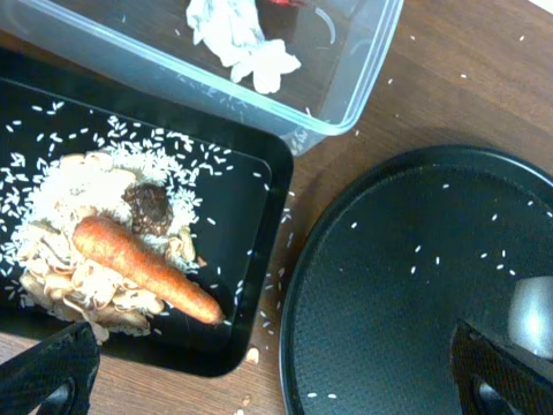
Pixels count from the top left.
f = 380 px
The distance between the lens and the point at x=272, y=356 is 31.2 cm.
When the point at x=146, y=294 and the point at x=394, y=186 are compared by camera distance, the farther is the point at x=394, y=186.
In this image, the depth of the point at x=274, y=294 is roughly 32.0 cm.
The z-distance from the camera to the point at x=114, y=96 is 29.1 cm.
Between the point at x=310, y=107 and the point at x=28, y=218, the one lying at greater depth is the point at x=310, y=107.
The straight-line distance between the point at x=310, y=107 and the point at x=28, y=218 is 25.4 cm.
